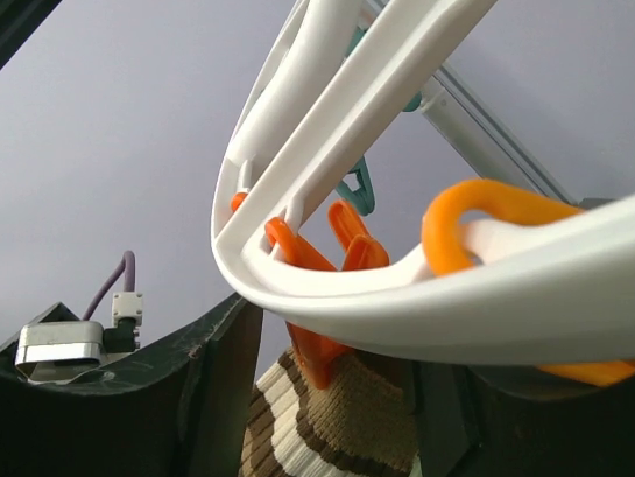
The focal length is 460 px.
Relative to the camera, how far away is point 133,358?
8.7 cm

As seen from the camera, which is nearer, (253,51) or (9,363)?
(9,363)

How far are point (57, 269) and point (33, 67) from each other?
1.170ft

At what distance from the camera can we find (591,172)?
735mm

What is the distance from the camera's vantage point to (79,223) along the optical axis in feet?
2.763

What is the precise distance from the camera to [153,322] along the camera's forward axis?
871 millimetres

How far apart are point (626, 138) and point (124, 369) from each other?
2.307ft

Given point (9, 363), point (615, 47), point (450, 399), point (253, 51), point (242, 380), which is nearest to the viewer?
point (450, 399)

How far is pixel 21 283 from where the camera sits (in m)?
0.853

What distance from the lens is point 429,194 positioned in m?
0.882

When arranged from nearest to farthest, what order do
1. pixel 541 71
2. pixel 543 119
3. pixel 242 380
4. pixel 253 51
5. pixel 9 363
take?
1. pixel 242 380
2. pixel 9 363
3. pixel 541 71
4. pixel 543 119
5. pixel 253 51

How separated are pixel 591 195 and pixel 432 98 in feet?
2.159

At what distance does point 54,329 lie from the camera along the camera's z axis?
27.3 centimetres

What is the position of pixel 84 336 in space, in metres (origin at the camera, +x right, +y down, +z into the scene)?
(-0.138, 0.058, 0.273)

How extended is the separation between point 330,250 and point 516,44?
476 millimetres

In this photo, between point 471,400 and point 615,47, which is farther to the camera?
point 615,47

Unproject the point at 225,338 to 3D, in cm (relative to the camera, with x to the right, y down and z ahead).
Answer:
(-2.0, 2.2, 10.0)

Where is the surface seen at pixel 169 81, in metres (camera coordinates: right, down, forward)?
(-0.260, -0.277, 0.814)

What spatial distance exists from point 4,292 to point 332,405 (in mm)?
923

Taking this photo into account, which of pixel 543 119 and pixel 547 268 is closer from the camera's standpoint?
pixel 547 268

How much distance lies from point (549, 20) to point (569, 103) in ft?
0.472

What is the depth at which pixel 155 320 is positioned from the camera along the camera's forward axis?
870mm

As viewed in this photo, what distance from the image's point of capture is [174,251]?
85.5cm
